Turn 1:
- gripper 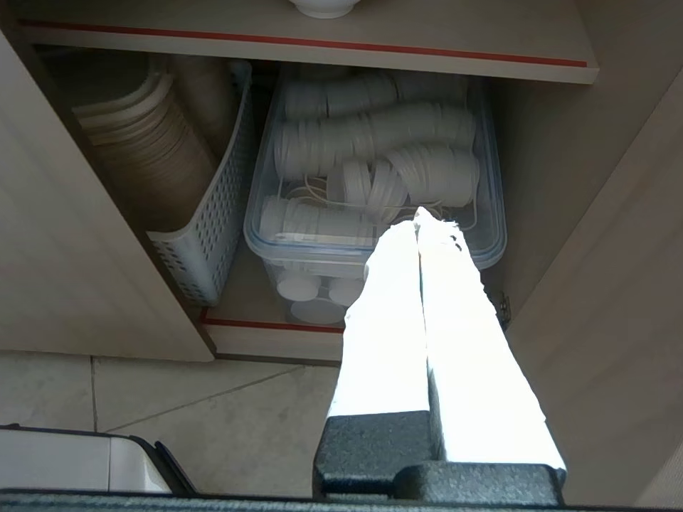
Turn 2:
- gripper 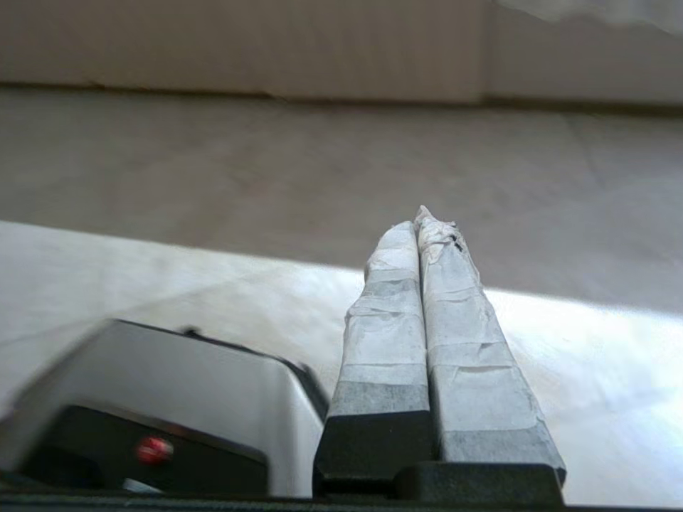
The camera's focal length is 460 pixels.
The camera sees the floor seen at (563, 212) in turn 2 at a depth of 75.0 centimetres.
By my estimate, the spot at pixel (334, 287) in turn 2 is 80.1 centimetres from the camera.
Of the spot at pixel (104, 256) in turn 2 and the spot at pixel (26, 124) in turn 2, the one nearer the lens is the spot at pixel (104, 256) in turn 2.
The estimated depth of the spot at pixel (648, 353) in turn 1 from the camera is 27.6 centimetres.
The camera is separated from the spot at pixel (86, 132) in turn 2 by 110.6 centimetres.
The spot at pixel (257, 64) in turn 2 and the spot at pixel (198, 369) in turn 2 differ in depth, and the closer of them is the spot at pixel (198, 369) in turn 2.
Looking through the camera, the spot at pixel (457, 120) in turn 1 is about 64.9 centimetres away.
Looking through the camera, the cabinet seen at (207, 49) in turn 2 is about 87.3 centimetres away.
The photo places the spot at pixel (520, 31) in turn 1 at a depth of 40.6 centimetres.
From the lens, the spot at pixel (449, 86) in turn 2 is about 80.3 centimetres away.
